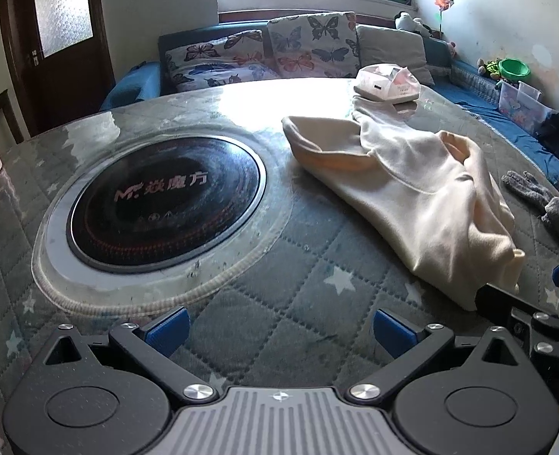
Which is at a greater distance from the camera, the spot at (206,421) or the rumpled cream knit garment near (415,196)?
the rumpled cream knit garment near (415,196)
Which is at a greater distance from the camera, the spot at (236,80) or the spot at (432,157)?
the spot at (236,80)
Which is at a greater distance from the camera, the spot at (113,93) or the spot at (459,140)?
the spot at (113,93)
